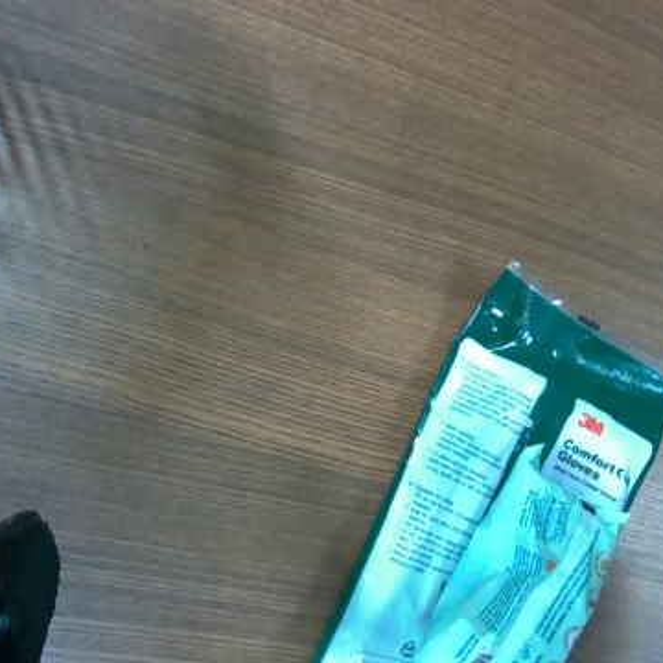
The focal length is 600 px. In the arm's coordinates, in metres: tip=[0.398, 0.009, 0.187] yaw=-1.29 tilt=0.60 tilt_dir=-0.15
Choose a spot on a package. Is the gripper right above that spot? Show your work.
Package: at (544, 389)
Spot straight below the gripper: (278, 434)
Offset right in the picture ≈ 0.135 m
Offset up in the picture ≈ 0.022 m
Picture right, in the arm's axes = (cos(yaw), sin(yaw)) = (cos(-1.29), sin(-1.29)) = (0.277, -0.961)
Picture up, in the arm's axes = (-sin(yaw), cos(yaw)) = (0.961, 0.277)
Move = offset right × picture right + offset up × picture up = 0.135 × (0.277, -0.961) + 0.022 × (0.961, 0.277) = (0.059, -0.124) m
New position = tip + move = (0.398, 0.009) + (0.059, -0.124) = (0.457, -0.115) m
Length of the move = √(0.059² + (-0.124)²) = 0.137 m
Lined up (within 0.02 m)? 0.137 ≥ 0.02, so no
